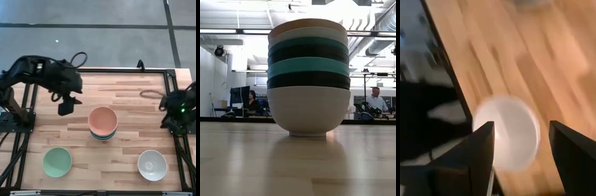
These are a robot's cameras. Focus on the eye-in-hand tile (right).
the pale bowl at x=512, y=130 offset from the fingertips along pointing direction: 10.3 inches
